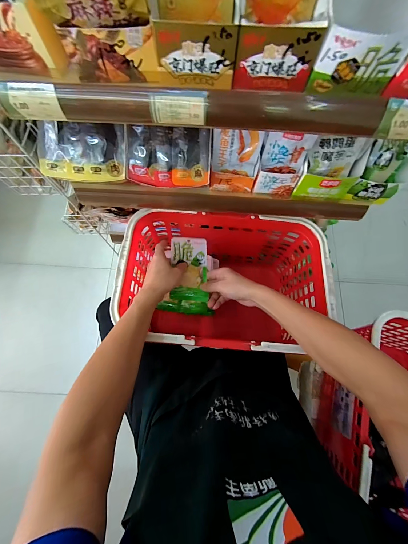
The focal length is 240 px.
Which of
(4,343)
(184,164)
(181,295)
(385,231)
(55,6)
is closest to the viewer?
(55,6)

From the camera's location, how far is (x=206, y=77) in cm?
26.6

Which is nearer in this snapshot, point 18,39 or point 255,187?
point 18,39

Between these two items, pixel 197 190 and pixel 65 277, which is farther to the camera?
pixel 65 277

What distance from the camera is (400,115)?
0.280m

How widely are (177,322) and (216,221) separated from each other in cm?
31.1

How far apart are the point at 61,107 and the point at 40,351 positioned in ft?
4.434

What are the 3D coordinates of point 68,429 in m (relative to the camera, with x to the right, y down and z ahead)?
(-0.155, 0.181, 0.272)

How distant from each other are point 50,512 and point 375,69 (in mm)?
535

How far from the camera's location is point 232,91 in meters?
0.278

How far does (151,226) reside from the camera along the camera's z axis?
22.91 inches

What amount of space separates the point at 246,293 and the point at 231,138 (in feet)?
0.883

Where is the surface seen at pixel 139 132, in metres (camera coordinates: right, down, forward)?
(-0.107, -0.231, 0.394)

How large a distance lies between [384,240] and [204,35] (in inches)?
70.33

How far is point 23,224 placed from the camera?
1.305 metres

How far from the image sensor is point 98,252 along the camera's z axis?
4.651 ft

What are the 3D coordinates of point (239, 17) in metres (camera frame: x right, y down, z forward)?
(0.033, -0.239, 0.224)

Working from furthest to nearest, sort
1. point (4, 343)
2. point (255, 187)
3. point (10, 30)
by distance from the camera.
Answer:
point (4, 343) > point (255, 187) > point (10, 30)

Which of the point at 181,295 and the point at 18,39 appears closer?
the point at 18,39

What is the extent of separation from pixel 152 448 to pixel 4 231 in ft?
4.780

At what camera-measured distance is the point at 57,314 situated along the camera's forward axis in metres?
1.343

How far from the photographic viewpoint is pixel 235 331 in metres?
0.670

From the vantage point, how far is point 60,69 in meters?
0.273
